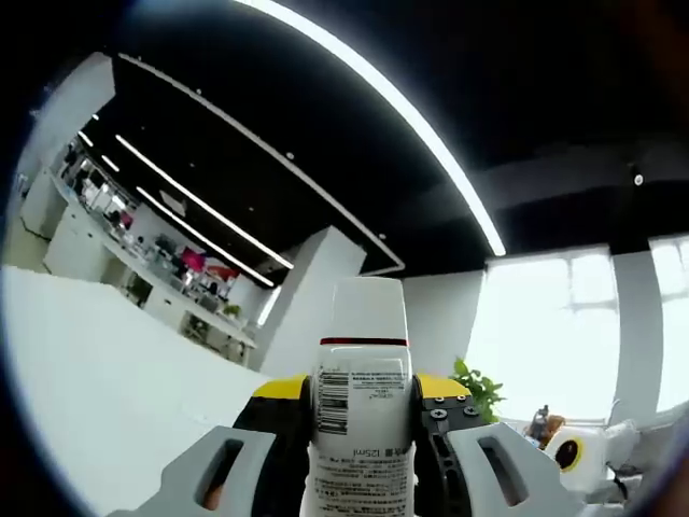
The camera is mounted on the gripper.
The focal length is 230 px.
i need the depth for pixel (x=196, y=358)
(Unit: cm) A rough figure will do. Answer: 53
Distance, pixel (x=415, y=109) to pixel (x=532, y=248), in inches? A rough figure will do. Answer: 84
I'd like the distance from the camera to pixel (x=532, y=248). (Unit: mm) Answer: 2153
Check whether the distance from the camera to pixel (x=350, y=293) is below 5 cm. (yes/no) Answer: no
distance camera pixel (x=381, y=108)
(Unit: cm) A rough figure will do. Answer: 162
